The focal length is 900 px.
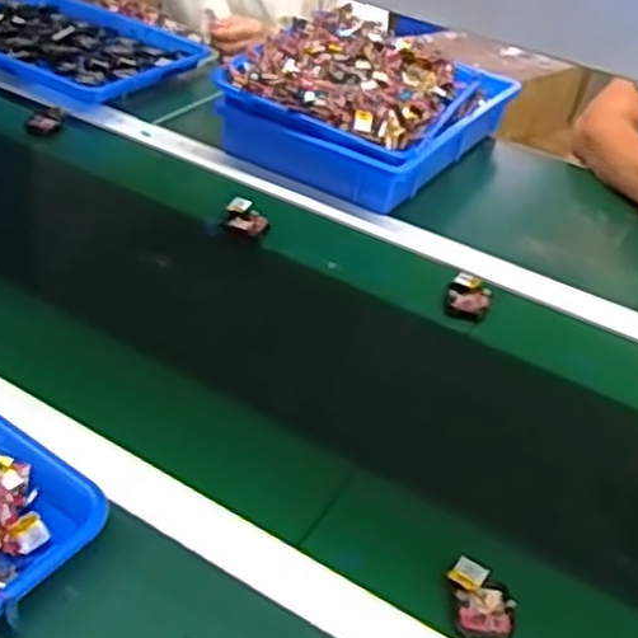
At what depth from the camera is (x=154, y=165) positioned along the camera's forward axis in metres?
1.08

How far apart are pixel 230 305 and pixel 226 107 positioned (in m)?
0.45

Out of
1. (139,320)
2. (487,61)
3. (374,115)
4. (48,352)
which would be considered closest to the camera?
(374,115)

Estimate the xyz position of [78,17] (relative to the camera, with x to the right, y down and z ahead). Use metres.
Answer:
(-0.329, -0.413, 1.201)

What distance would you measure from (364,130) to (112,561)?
53.9 centimetres

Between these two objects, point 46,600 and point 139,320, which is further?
point 139,320

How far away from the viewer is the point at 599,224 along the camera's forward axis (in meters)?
1.00

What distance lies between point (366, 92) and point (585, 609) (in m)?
0.62

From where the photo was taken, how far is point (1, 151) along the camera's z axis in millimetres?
1494

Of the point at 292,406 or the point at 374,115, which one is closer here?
the point at 374,115

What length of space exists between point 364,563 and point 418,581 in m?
0.04

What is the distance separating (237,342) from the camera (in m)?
1.39

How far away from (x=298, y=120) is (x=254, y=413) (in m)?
0.60

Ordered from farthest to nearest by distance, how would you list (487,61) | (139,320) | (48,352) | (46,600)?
1. (487,61)
2. (139,320)
3. (48,352)
4. (46,600)

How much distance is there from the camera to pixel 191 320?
1.35 meters

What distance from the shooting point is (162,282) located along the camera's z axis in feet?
4.33

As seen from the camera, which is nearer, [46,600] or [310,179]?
[46,600]

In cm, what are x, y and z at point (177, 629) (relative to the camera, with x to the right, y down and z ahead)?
(-8.4, 18.5, 53.6)

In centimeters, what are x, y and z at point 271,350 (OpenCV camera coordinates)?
(-7.5, 4.8, 140.1)

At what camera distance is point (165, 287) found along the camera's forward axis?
4.341 feet

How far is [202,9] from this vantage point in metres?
1.33

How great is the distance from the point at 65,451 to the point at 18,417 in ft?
0.18

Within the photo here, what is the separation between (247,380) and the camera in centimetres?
140.6
